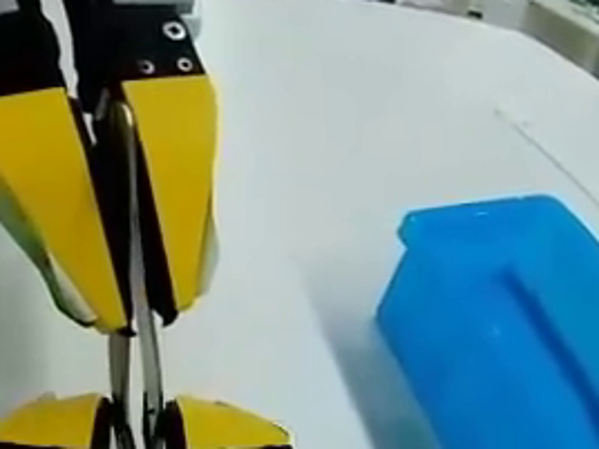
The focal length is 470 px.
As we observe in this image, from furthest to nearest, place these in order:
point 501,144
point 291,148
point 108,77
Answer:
point 501,144, point 291,148, point 108,77

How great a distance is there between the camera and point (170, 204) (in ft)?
0.281

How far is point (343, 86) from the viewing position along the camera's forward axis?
0.435 m

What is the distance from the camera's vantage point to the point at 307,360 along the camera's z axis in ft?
0.618

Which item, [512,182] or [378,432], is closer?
[378,432]

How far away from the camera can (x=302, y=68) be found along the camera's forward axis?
1.489ft

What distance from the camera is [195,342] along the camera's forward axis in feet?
0.592

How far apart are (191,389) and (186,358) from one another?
14 mm

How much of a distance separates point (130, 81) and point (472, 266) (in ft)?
0.651

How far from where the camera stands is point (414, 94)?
46.0 centimetres

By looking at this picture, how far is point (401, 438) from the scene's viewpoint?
17.0 centimetres

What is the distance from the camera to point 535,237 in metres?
0.242

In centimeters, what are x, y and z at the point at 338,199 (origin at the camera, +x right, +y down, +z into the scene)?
(2.4, -1.4, 28.3)

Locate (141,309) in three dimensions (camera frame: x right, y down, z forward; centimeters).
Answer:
(-2.9, 1.7, 8.5)

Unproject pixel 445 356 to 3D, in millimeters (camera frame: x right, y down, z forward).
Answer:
(58, 49, 169)

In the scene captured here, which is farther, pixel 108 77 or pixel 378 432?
pixel 378 432

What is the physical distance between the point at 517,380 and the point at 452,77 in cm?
48.6

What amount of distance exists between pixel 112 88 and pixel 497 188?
0.324 m

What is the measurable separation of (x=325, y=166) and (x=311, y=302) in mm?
120

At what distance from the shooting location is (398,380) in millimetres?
191

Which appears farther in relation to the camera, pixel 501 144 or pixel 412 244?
pixel 501 144

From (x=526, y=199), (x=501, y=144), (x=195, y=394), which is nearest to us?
(x=195, y=394)
